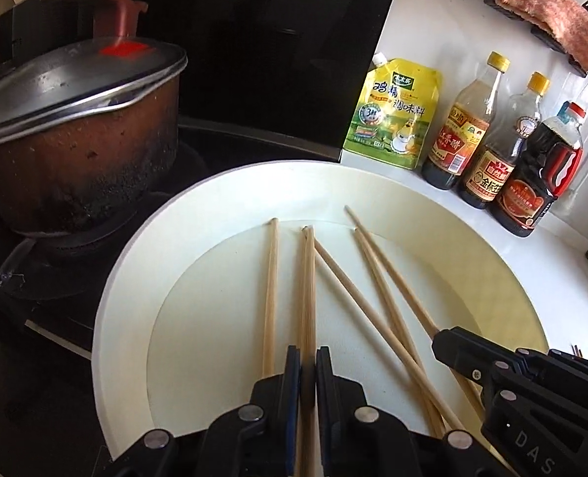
Ranking the point at (249,138) and the point at (288,262) by depth, the farther comes out as the point at (249,138).
In this photo, of the point at (101,140) and the point at (350,124), the one closer to the camera is the point at (101,140).
The point at (434,217) and the point at (101,140) are 0.262 m apart.
Of the pair the point at (355,120) and the point at (168,247), the one farther out is the point at (355,120).
The 3D distance between the point at (355,120) and the point at (249,138) comes to 0.165 m.
The vector from the point at (168,247) to the point at (288,262) has a length of 0.091 m.
In camera coordinates, the point at (434,217) has a depth of 0.249 m.
